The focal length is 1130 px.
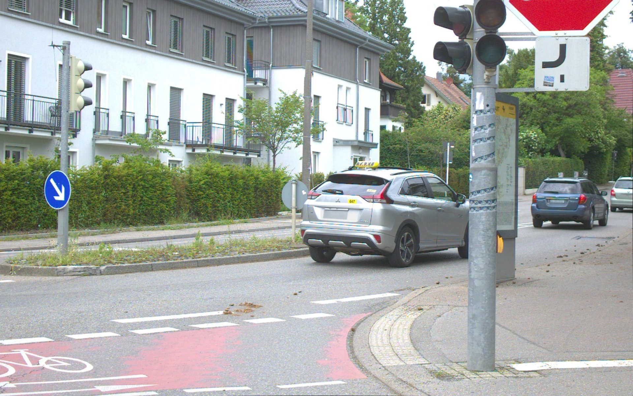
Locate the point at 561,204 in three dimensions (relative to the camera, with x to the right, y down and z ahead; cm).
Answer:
(706, 29, 3230)

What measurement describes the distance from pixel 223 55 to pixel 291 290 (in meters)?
37.2

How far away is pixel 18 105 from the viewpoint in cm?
3815

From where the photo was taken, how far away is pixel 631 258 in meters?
20.1

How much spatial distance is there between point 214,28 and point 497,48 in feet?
142

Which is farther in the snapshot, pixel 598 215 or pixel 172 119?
pixel 172 119

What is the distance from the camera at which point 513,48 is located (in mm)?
8748

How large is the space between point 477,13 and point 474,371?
9.31 ft

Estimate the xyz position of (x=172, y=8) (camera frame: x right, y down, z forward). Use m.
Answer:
(-5.91, -7.70, 47.11)

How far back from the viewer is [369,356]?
32.6 ft

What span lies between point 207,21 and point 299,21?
10.2 meters

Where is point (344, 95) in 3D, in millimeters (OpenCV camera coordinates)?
(1692, -5460, 63014)

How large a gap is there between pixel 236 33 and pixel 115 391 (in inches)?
1790

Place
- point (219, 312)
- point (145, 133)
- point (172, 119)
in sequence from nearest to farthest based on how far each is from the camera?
1. point (219, 312)
2. point (145, 133)
3. point (172, 119)

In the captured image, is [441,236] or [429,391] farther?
[441,236]

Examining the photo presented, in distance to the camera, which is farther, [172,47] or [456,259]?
[172,47]

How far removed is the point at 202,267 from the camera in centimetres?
1830

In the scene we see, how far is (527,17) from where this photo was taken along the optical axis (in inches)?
349

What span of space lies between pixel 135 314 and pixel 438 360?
4.12m

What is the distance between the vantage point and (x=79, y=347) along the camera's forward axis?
10.1 m

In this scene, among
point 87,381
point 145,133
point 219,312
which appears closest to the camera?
point 87,381

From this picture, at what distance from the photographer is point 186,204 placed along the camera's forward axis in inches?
1391

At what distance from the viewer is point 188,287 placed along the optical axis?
50.2ft
